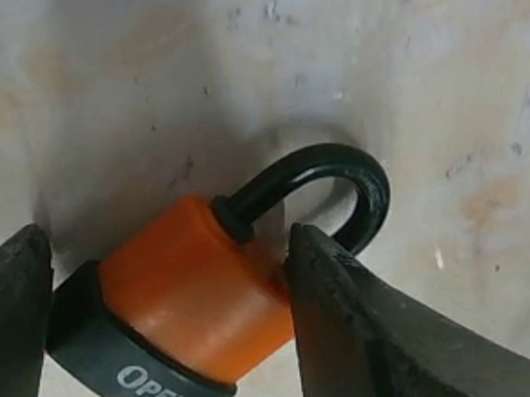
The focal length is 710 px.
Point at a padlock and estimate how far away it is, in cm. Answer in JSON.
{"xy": [160, 325], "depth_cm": 13.9}
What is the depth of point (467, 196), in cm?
15.9
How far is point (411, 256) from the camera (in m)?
0.168
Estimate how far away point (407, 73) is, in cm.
13.9
